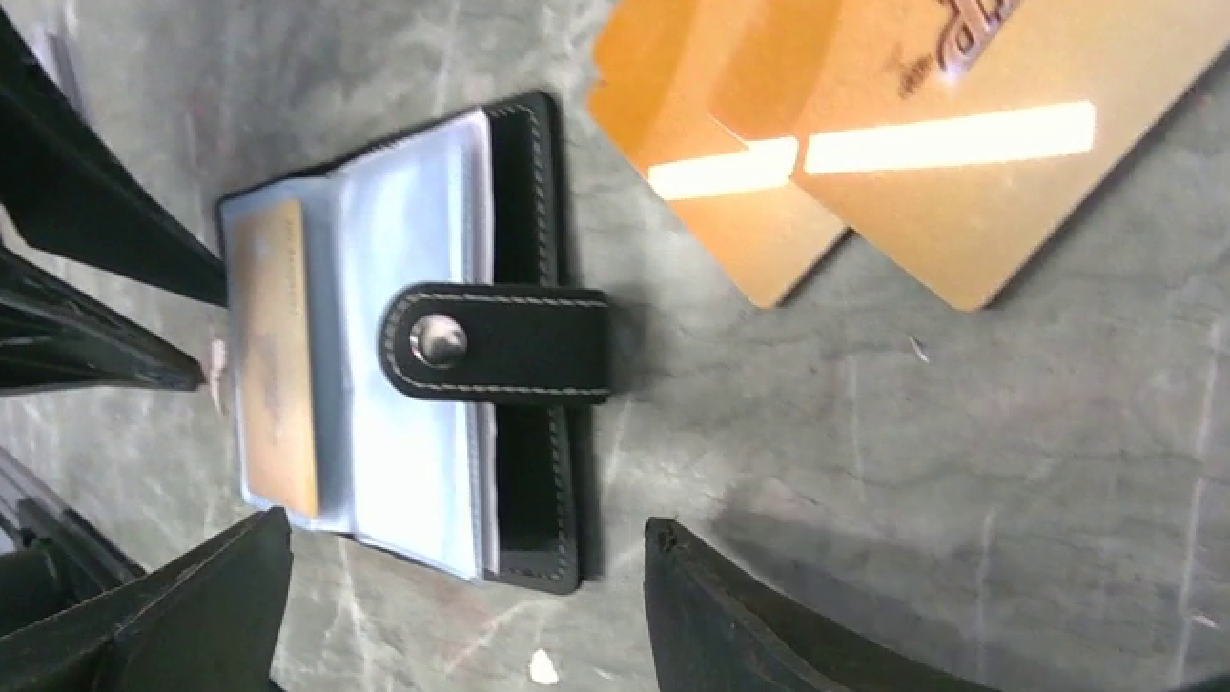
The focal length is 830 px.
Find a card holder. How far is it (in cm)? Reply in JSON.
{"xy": [492, 344], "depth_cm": 15.0}
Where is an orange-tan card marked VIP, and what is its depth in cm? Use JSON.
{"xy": [975, 86], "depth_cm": 10.6}
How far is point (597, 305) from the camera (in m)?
0.155
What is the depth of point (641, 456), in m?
0.164
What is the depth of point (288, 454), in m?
0.235
